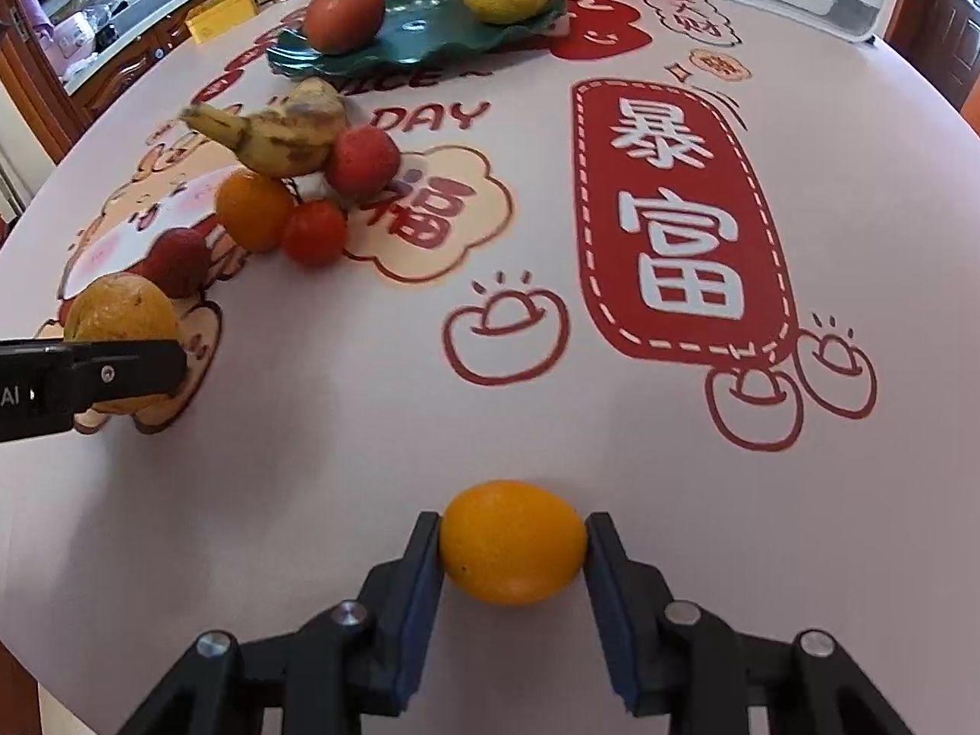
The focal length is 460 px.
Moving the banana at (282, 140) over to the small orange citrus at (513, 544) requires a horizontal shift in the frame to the right.
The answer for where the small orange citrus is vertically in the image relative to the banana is down.
